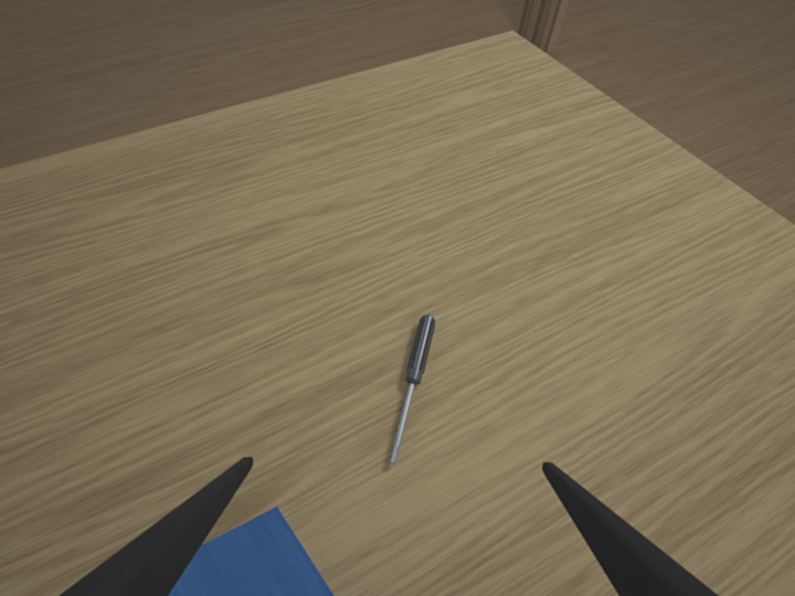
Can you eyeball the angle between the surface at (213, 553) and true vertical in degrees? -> 36°.
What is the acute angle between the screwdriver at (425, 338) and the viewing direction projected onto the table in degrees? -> 15°.
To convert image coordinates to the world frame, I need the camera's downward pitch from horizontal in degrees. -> 57°.
